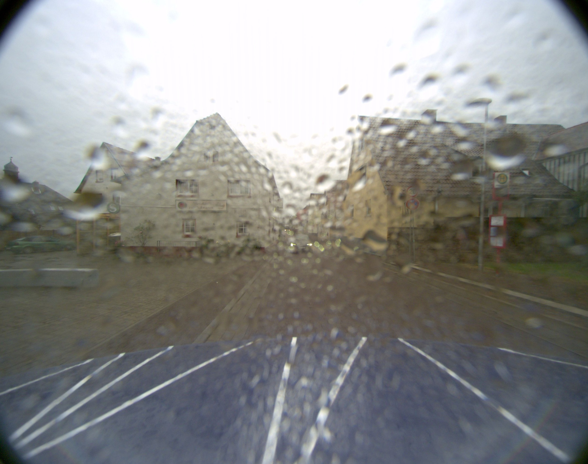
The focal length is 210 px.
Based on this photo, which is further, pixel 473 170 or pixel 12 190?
pixel 12 190

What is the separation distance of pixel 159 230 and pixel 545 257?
836 inches

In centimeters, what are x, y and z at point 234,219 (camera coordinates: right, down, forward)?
(-421, -100, 1435)

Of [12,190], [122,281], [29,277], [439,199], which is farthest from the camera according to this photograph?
[12,190]

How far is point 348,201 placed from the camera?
753 inches

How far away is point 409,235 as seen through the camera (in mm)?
10920

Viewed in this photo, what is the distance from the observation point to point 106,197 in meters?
22.0

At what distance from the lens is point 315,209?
5391 centimetres

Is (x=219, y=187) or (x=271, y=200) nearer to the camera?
(x=219, y=187)

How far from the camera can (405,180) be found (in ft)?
40.9

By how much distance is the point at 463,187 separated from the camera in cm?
1237

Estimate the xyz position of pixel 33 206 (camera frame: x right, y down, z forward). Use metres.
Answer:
(-41.16, -4.46, 32.47)

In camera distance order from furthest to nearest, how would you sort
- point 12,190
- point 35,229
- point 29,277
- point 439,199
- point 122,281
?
point 12,190, point 35,229, point 439,199, point 122,281, point 29,277

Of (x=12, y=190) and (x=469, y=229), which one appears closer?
(x=469, y=229)

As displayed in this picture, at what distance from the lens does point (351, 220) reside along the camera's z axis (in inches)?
721

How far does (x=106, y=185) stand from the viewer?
71.9 ft

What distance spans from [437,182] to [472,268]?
614 centimetres

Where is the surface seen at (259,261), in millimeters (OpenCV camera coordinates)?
(-2025, 1522, 11772)

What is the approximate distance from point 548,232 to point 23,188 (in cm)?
5955

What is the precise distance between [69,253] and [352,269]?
2341cm

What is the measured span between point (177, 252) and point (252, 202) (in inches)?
261

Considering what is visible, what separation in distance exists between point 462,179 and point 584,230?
5.56 m

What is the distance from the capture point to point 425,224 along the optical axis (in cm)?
1219
